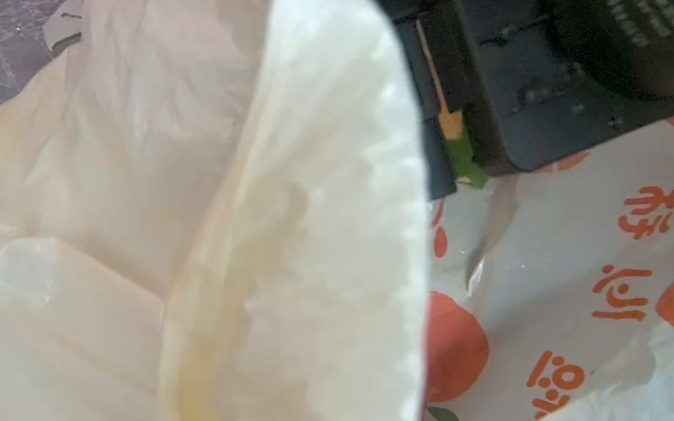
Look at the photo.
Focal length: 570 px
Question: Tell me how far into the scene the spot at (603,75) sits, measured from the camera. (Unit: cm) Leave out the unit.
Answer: 14.8

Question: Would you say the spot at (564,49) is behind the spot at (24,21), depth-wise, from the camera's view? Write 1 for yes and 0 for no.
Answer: 0

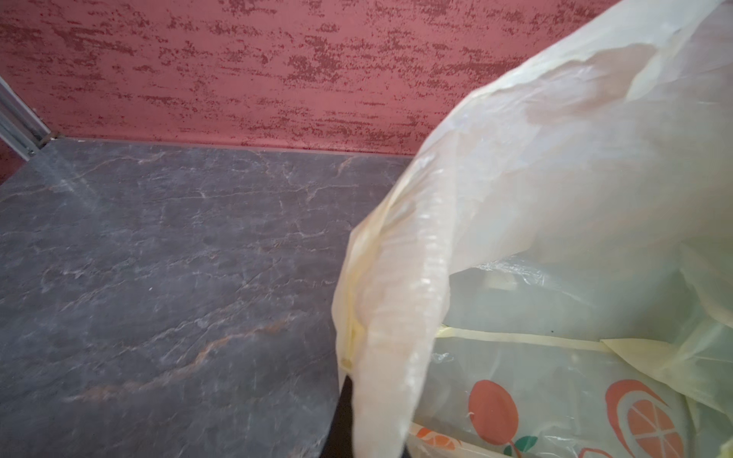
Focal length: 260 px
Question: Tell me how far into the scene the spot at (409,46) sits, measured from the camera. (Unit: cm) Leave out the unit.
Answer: 32.1

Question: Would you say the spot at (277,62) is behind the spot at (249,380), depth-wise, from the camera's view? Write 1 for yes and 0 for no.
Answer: 1

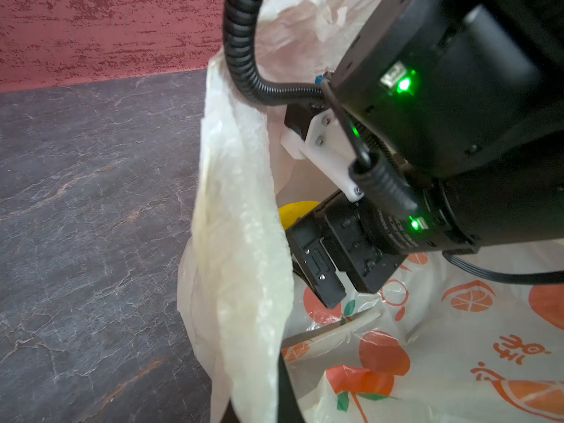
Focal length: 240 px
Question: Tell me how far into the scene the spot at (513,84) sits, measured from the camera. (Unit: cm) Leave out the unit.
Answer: 7.8

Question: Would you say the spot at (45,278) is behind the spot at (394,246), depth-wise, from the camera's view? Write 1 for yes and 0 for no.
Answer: 1

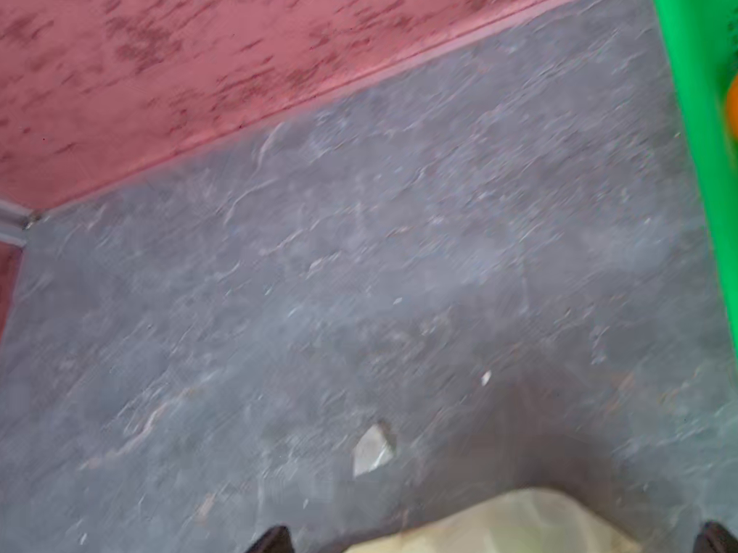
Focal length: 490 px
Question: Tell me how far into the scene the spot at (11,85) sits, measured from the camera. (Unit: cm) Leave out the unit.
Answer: 58.3

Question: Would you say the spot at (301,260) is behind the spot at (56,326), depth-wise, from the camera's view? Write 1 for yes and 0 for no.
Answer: 0

